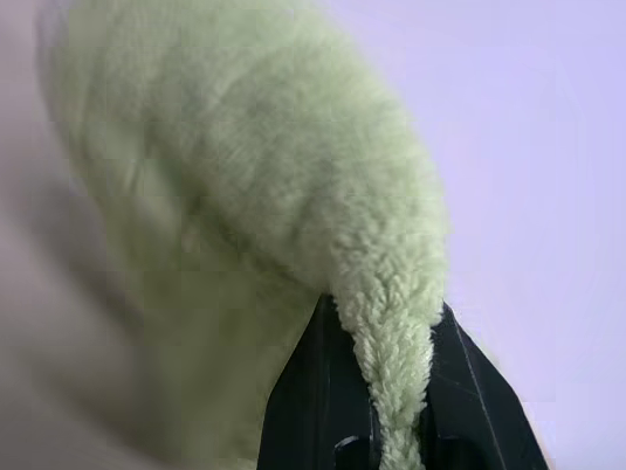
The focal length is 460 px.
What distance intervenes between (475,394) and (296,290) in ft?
0.12

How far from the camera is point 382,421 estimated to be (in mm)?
61

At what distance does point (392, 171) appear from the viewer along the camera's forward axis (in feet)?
0.25

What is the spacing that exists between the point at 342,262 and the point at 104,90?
7.5cm

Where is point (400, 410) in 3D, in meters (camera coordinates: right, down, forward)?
(0.012, 0.024, 0.061)

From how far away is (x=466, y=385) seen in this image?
63 mm

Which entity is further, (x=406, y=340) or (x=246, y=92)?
(x=246, y=92)

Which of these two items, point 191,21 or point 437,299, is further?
point 191,21

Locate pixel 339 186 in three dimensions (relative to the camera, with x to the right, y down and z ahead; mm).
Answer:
(4, -8, 75)

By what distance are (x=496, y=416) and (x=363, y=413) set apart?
0.02 meters

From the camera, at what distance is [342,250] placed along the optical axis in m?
0.07

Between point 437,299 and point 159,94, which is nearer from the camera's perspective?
point 437,299

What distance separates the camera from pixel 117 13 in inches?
4.13

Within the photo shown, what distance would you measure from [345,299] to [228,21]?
0.07 metres

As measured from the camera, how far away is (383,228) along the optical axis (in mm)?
69

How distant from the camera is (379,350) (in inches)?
2.52

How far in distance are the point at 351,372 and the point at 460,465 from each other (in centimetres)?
1.9

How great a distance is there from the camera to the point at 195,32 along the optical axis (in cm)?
9.8

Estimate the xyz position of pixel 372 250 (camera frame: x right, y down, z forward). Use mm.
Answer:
(9, 2, 68)

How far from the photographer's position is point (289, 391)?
2.53 inches
